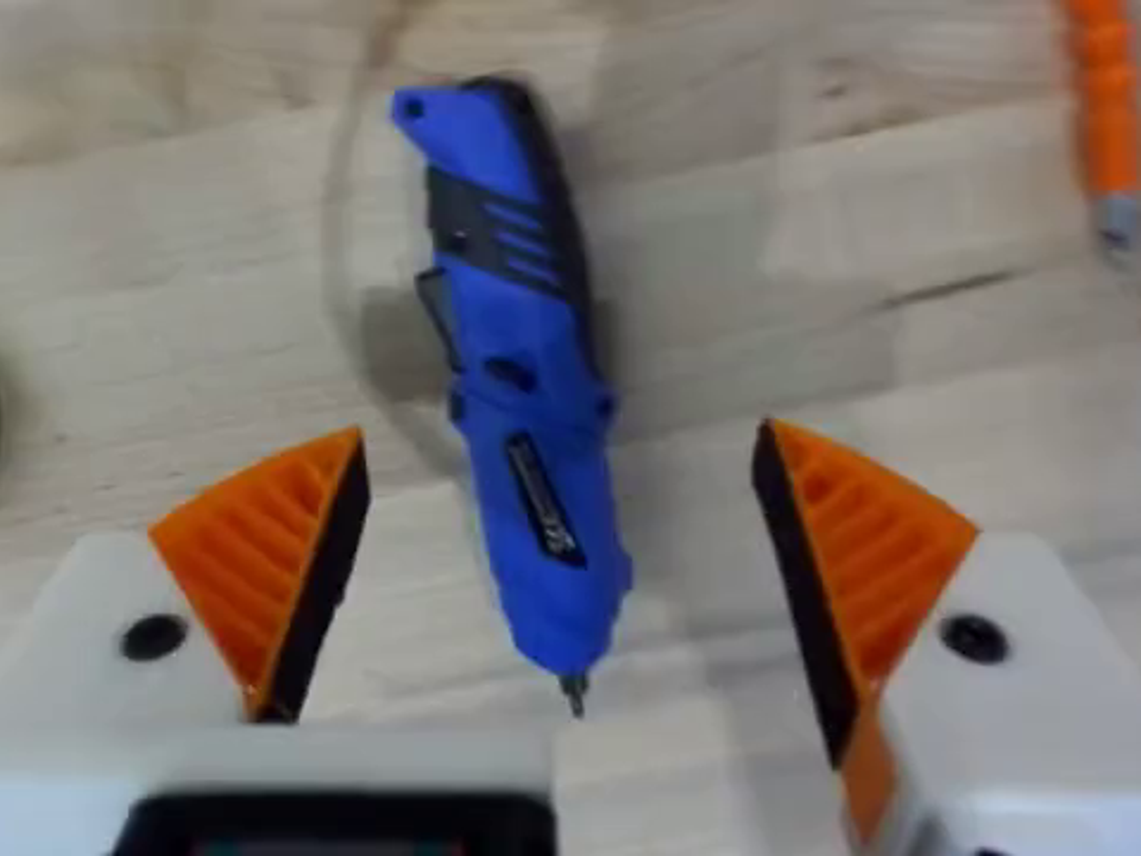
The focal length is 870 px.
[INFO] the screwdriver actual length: 22 centimetres
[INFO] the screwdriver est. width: 5 centimetres
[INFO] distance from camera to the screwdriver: 28 centimetres
